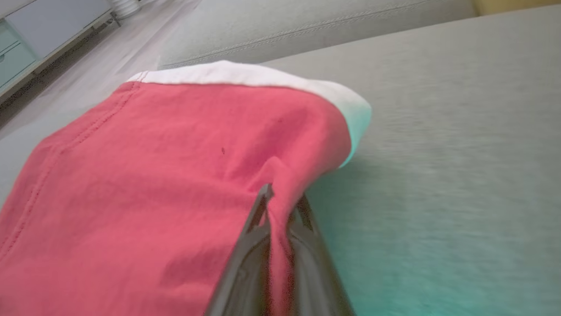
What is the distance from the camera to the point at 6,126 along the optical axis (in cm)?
164.5

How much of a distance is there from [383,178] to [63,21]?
9.453 ft

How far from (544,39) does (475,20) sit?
0.062m

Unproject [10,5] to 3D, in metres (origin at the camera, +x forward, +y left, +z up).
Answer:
(2.041, 2.118, 1.203)

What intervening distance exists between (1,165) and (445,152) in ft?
1.468

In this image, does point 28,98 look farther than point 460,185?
Yes

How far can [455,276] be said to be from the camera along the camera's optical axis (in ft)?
0.307

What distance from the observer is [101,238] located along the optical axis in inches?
4.27

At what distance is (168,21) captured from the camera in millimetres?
2191

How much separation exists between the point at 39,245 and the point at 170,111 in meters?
0.085

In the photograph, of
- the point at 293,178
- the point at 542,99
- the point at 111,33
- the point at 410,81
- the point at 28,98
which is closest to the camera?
the point at 293,178

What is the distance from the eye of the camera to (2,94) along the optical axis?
165.0 cm

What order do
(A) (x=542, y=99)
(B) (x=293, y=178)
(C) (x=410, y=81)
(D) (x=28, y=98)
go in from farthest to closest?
1. (D) (x=28, y=98)
2. (C) (x=410, y=81)
3. (A) (x=542, y=99)
4. (B) (x=293, y=178)

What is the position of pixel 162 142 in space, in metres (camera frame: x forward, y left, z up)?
(0.133, 0.058, 0.008)

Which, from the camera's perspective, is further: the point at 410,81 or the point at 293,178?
the point at 410,81

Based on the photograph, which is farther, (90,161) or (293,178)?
(90,161)

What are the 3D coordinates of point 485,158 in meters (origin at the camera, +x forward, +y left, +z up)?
(0.122, -0.093, 0.000)

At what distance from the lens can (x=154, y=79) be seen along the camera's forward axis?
168 mm

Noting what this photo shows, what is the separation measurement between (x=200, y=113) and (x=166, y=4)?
3.169 m

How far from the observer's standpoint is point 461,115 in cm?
14.3

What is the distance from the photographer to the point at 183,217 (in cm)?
10.6

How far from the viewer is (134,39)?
2.113m

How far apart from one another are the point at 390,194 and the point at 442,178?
0.024 meters
